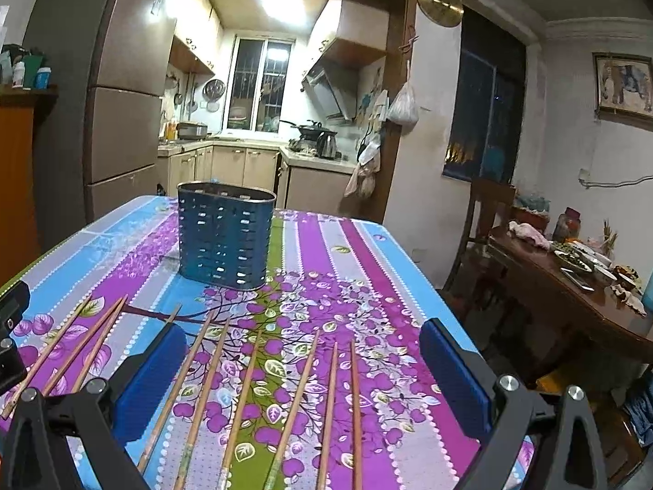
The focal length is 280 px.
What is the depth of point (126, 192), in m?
1.026
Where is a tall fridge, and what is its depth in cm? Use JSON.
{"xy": [111, 79], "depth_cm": 70.5}
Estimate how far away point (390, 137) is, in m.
1.534
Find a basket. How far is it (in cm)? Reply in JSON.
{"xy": [223, 220], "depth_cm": 37.8}
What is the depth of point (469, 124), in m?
1.575
